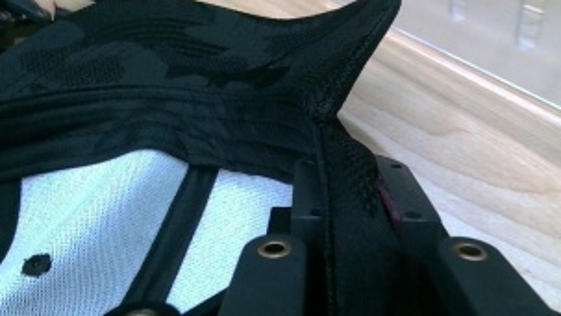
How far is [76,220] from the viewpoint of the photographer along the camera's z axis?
0.192 m

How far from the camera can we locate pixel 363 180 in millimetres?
100

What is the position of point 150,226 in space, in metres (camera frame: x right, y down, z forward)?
(-0.060, 0.032, 0.193)

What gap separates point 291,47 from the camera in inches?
7.88

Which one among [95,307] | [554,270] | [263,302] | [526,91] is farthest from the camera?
[526,91]

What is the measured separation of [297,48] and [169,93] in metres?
0.064

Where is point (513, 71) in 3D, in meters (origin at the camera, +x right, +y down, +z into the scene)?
(0.118, -0.044, 0.194)

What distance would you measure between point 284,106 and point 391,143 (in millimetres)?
63

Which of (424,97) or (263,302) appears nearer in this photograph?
(263,302)

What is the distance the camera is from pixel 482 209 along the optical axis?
0.551ft

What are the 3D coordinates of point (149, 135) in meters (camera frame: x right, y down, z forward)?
(-0.064, -0.011, 0.205)

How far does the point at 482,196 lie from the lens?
6.76 inches

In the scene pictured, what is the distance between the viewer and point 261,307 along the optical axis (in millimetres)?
59

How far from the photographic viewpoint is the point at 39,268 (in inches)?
7.24

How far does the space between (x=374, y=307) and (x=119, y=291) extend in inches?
5.53

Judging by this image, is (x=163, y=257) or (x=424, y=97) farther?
(x=424, y=97)

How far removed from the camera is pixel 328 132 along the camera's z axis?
13.9cm

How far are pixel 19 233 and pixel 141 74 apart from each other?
0.094 meters

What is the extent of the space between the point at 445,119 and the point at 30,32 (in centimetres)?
25.4

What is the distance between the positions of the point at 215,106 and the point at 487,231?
0.133 meters

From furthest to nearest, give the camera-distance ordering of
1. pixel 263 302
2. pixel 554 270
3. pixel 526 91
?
pixel 526 91 → pixel 554 270 → pixel 263 302

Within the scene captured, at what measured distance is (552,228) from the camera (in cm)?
15.6
